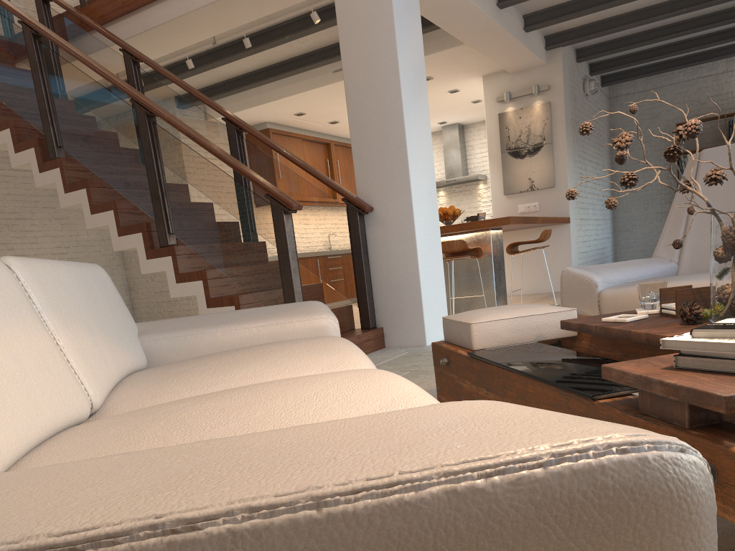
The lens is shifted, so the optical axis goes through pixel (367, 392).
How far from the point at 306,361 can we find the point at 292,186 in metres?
3.59

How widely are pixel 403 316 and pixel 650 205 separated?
7.62 metres

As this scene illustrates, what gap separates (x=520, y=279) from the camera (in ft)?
27.4

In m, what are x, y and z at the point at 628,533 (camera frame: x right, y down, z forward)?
(0.15, 0.08, 0.36)

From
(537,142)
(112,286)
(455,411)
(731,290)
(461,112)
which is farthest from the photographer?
(461,112)

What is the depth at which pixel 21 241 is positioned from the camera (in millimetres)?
7949

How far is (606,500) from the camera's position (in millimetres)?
361

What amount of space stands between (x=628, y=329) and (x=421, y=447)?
146cm

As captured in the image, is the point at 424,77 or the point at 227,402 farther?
the point at 424,77

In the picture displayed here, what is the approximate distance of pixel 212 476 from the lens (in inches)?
16.8

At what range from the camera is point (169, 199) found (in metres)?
4.28

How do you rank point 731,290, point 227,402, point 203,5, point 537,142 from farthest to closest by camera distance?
point 537,142 → point 203,5 → point 731,290 → point 227,402

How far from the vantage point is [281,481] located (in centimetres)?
38

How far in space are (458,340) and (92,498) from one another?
6.63 ft

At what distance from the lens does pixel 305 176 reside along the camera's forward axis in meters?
9.85

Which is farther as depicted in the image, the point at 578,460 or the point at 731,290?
the point at 731,290

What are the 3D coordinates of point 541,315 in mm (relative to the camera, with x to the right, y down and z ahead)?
(617, -272, 2218)

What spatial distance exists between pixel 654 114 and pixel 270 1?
7344 mm

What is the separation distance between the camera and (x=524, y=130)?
25.9 feet

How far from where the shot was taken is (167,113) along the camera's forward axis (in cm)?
412

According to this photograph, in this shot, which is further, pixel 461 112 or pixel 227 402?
pixel 461 112

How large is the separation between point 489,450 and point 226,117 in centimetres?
517

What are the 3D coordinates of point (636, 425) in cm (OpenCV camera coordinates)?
(51, 6, 119)
